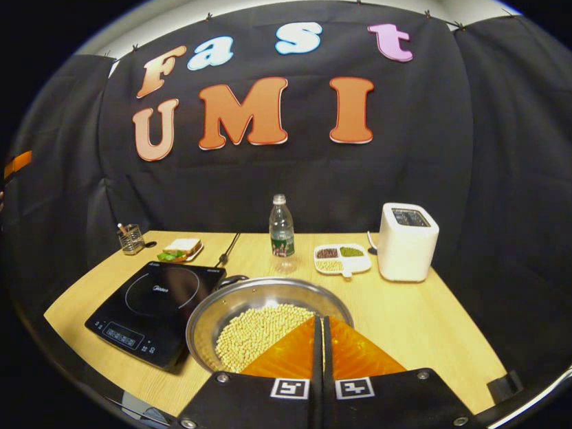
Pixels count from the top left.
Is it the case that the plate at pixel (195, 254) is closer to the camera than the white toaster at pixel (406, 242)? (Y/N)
N
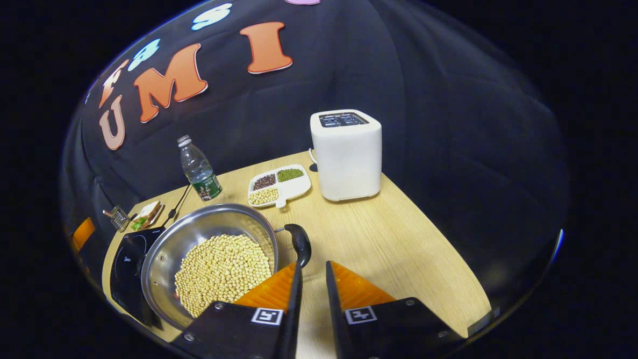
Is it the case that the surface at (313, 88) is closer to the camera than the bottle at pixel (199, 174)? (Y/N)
N
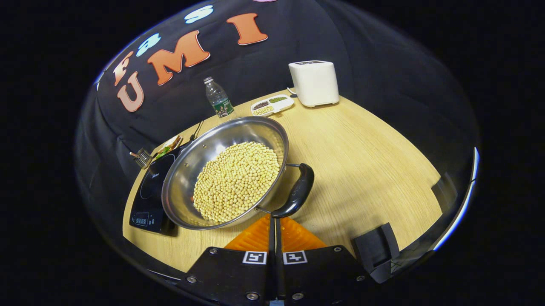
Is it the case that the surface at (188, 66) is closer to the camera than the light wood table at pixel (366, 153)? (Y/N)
N
